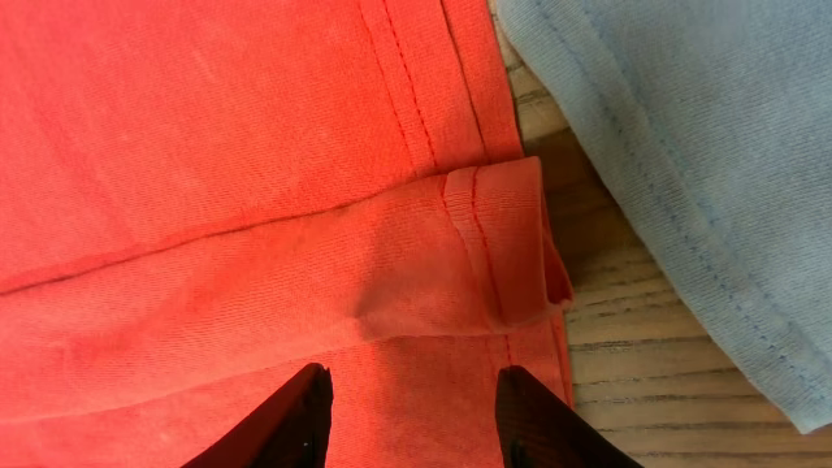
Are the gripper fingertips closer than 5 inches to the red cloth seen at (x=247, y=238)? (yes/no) yes
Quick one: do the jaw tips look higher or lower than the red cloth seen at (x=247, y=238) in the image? lower
